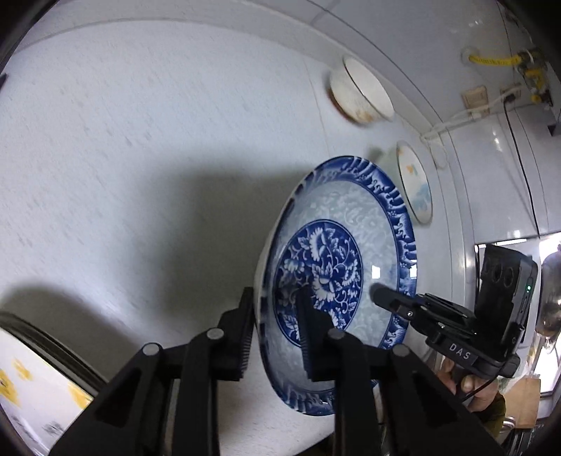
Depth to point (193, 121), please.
approx. 5.8 in
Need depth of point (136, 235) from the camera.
approx. 4.7 in
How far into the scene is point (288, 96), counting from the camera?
approx. 8.2 in
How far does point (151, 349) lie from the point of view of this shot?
approx. 2.5 in
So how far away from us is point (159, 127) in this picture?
approx. 5.2 in
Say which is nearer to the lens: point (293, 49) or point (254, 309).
point (254, 309)
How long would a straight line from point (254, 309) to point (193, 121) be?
approx. 5.8 in
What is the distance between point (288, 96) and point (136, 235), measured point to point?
approx. 8.2 in
